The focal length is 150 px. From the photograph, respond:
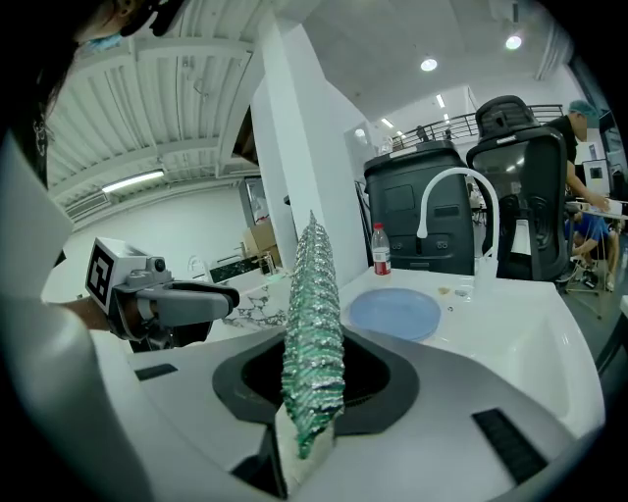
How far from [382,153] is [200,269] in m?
3.956

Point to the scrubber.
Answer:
(315, 325)

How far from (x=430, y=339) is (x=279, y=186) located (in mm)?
1557

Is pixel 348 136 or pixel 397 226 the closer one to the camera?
pixel 397 226

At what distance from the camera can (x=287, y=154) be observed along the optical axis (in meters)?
0.595

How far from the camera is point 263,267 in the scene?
3.497ft

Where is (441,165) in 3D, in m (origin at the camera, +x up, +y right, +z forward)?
(0.400, 0.569, 0.503)

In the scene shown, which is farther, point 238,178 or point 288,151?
point 238,178

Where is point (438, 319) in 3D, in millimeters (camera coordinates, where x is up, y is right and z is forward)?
(-164, 293, 282)

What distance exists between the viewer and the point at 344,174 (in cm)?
60.7

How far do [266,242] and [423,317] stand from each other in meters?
1.458

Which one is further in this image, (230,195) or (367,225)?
(230,195)

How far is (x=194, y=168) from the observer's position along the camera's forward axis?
7.839ft

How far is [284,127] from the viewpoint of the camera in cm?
55.2

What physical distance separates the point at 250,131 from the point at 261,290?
8.716 feet

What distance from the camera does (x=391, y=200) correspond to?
0.715 metres

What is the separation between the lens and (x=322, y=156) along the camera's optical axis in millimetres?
526

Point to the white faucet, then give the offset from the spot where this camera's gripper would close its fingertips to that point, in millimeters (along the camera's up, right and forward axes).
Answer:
(425,211), offset (166, 306, 242)

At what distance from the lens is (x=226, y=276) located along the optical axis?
130.0cm
